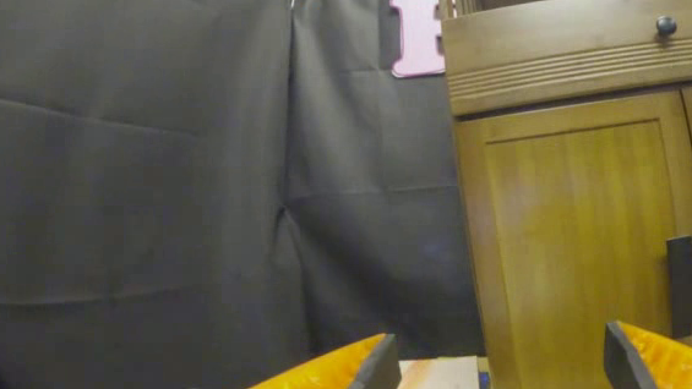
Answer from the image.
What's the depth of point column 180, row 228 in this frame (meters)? approx. 0.430 m
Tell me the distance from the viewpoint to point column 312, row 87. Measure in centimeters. approx. 50.5 cm
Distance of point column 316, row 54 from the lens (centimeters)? approx. 51.1 cm
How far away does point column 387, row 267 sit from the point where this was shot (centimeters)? approx. 48.2 cm
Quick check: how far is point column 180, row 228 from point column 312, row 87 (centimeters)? approx. 26.3 cm
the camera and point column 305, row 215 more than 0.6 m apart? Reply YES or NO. NO
